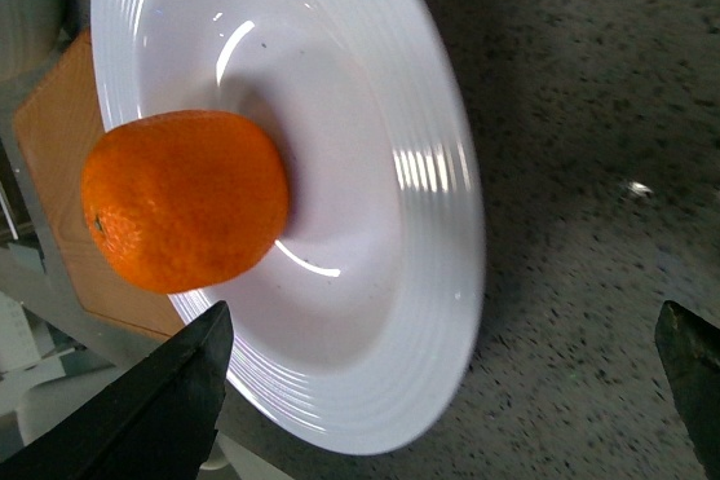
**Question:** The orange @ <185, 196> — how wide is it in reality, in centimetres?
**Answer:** Probably around 7.2 cm.

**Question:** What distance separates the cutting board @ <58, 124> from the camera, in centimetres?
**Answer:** It's about 39.3 cm away.

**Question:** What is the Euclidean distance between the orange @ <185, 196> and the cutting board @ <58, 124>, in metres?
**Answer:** The distance is about 0.296 m.

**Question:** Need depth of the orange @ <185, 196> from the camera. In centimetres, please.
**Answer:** 17.1 cm.

